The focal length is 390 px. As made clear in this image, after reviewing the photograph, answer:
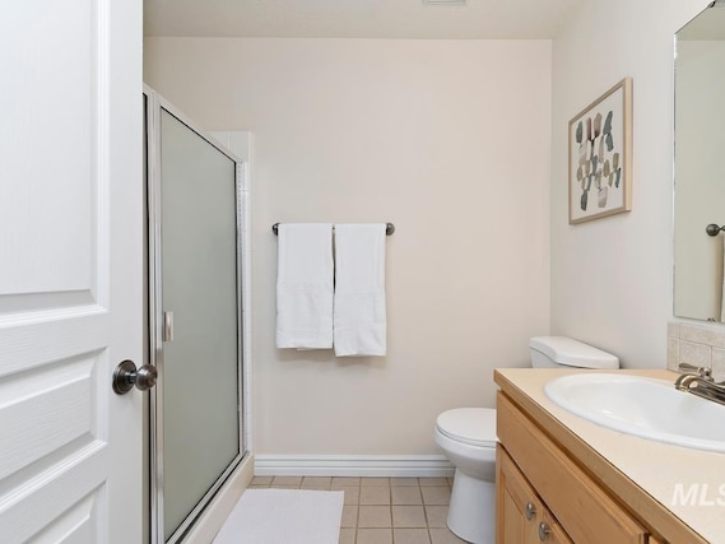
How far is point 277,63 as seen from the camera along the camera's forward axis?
205cm

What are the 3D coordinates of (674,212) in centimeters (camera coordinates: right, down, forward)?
(94, -18, 114)

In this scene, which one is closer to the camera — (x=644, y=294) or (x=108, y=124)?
(x=108, y=124)

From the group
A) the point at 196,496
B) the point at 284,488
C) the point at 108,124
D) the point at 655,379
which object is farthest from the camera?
the point at 284,488

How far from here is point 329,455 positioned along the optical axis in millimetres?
2058

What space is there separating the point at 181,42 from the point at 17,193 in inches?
72.9

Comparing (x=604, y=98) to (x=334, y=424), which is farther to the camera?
(x=334, y=424)

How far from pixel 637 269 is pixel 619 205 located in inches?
9.5

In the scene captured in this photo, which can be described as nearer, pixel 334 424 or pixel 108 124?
pixel 108 124

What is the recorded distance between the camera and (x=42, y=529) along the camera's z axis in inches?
24.7

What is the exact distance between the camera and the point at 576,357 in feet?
4.60

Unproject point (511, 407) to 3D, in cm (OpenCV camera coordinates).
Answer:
(41, 37, 107)

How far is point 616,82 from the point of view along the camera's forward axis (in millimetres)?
1436

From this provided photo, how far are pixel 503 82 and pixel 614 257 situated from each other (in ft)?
3.62

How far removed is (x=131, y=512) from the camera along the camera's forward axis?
2.76 feet

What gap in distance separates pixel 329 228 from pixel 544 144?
1.20 m

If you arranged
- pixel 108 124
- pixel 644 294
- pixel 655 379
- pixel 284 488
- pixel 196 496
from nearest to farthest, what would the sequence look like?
1. pixel 108 124
2. pixel 655 379
3. pixel 644 294
4. pixel 196 496
5. pixel 284 488

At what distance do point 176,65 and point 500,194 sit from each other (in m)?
1.80

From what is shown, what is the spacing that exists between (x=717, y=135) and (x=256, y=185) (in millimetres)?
1828

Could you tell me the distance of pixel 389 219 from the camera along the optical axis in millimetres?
2037

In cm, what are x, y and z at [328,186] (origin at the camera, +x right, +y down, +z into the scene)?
(-18, -44, 205)

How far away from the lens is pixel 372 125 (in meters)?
2.04

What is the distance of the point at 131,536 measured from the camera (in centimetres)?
84
